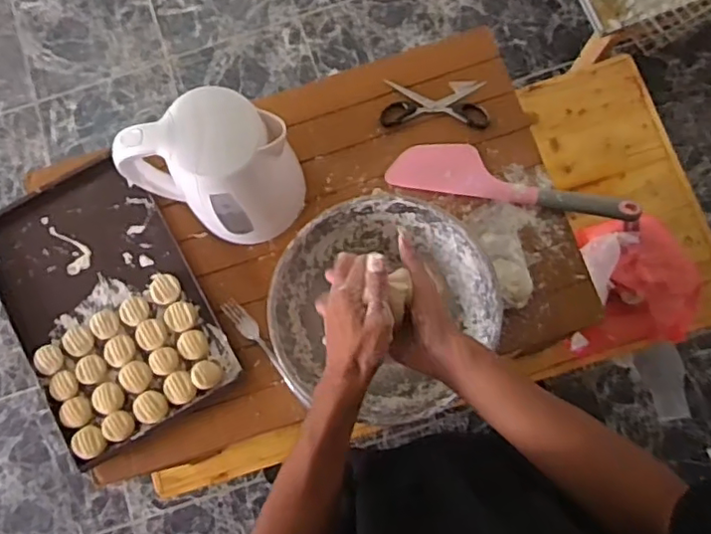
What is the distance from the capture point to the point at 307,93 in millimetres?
875

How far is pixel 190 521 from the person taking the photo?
4.884 feet

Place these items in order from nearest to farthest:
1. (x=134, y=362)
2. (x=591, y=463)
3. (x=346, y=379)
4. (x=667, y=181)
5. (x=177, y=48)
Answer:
(x=591, y=463) < (x=346, y=379) < (x=134, y=362) < (x=667, y=181) < (x=177, y=48)

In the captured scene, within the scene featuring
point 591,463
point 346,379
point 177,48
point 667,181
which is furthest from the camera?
point 177,48

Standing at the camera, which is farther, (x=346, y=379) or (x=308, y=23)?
(x=308, y=23)

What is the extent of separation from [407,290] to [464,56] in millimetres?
416

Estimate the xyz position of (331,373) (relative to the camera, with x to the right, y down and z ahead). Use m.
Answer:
(-0.023, 0.103, 0.586)

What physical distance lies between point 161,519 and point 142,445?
84.4 centimetres

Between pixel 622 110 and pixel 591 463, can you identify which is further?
pixel 622 110

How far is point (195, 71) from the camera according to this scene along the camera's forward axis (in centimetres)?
172.4

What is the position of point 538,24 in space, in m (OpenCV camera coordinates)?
(0.519, -0.689, 1.718)

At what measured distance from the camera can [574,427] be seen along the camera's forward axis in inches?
21.04

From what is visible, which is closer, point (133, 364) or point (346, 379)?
point (346, 379)

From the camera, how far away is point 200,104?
63.1cm

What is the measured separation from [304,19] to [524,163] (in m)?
1.133

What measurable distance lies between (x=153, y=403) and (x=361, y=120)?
1.557 feet

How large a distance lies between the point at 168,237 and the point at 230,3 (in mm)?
1154

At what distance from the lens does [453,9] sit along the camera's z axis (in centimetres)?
170.8

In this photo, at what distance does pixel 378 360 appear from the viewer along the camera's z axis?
0.592m

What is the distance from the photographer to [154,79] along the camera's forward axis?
1.703 meters

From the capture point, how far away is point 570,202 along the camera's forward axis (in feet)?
2.626

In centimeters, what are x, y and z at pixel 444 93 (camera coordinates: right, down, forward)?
(12.6, -24.5, 85.5)

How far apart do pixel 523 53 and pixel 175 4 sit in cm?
101.3
